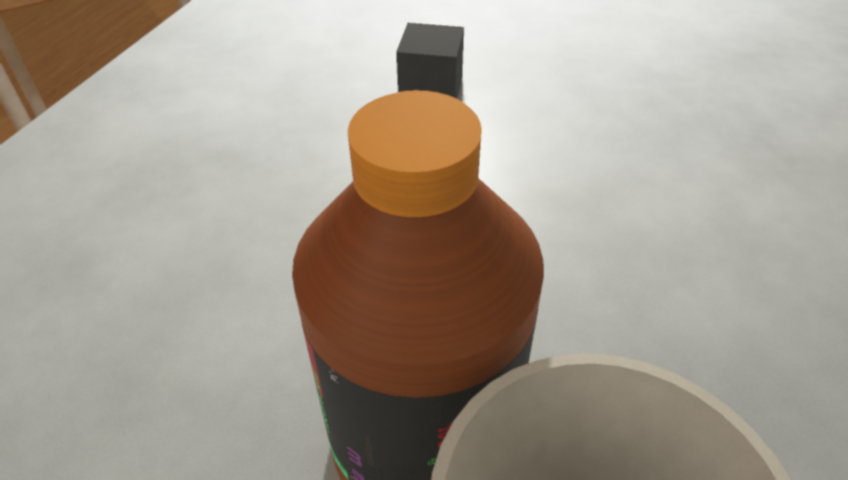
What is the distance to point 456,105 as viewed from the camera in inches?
6.14

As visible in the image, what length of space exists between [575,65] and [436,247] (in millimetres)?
314

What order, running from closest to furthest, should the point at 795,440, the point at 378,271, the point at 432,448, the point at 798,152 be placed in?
1. the point at 378,271
2. the point at 432,448
3. the point at 795,440
4. the point at 798,152

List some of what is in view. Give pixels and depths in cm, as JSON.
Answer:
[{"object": "cube", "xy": [430, 58], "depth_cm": 37.7}]

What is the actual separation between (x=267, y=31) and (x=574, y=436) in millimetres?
374

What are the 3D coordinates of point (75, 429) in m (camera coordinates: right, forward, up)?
(-0.133, 0.256, -0.072)

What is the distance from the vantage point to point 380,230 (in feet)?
0.505

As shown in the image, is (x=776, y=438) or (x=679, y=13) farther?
(x=679, y=13)

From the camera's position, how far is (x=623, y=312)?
0.957 feet

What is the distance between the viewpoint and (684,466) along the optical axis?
0.173 metres

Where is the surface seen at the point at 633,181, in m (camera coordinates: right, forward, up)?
(0.110, 0.352, 0.031)

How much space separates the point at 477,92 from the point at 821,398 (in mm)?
245

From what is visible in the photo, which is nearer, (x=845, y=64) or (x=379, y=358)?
(x=379, y=358)

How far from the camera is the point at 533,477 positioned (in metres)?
0.196

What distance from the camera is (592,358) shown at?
16.8 centimetres

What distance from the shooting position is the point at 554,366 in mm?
167

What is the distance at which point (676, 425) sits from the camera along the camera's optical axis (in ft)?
0.554

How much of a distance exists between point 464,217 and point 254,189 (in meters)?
0.219
